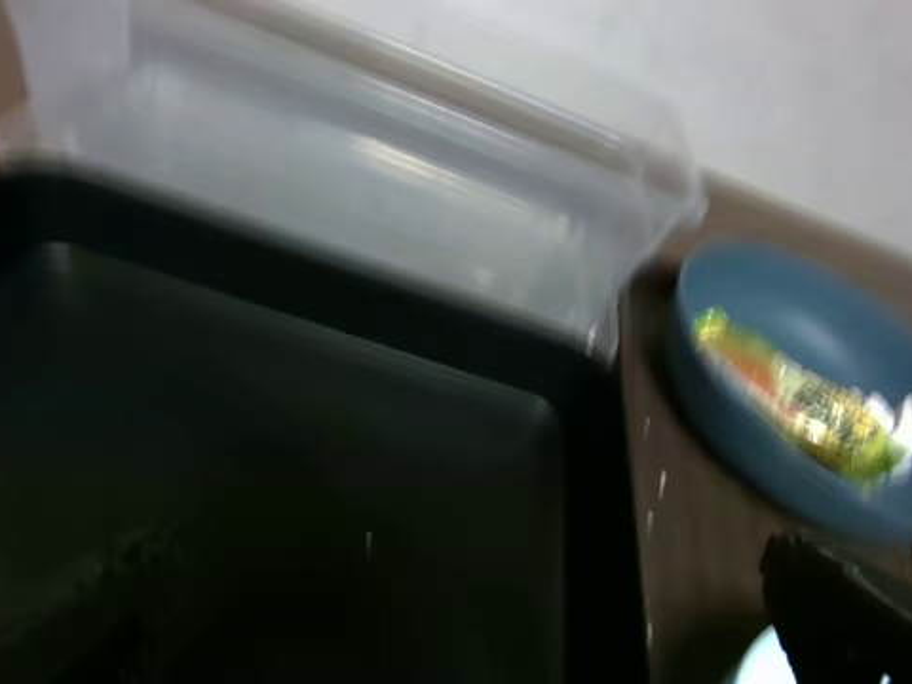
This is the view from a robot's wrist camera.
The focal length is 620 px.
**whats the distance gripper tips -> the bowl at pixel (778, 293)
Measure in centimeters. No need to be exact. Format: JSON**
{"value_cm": 38}

